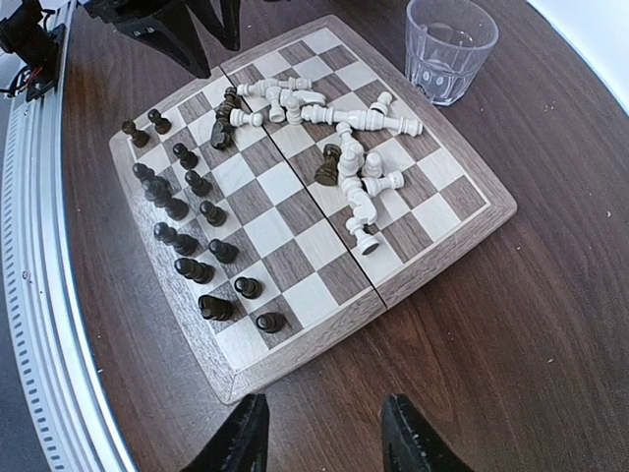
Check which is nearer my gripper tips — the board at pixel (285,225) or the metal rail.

The board.

